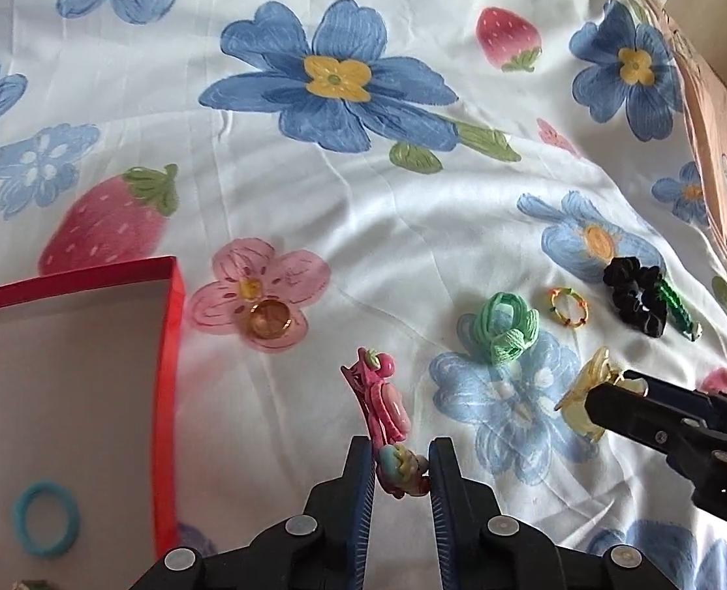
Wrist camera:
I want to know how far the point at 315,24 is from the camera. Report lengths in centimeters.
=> Looks like 39.3 cm.
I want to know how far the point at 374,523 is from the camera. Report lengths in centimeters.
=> Looks like 15.0 cm.
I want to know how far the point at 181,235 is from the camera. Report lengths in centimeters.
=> Looks like 23.9 cm.
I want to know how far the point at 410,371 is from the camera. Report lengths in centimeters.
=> Looks like 20.6 cm.
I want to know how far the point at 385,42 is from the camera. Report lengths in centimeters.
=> Looks like 44.2 cm.
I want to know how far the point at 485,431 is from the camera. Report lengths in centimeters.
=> Looks like 19.1 cm.
